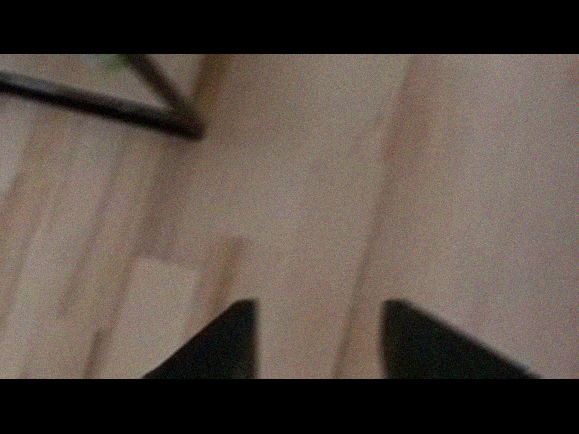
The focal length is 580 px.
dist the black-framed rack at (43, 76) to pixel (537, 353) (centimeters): 32.4
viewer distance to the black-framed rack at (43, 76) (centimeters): 33.1
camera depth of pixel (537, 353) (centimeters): 32.5
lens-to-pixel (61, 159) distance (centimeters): 37.0
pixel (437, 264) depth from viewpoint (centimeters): 33.8
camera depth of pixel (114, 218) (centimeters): 36.0
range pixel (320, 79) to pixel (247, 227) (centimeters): 10.3
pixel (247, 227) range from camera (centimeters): 35.1
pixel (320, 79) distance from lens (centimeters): 36.2
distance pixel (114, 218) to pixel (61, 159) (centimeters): 5.5
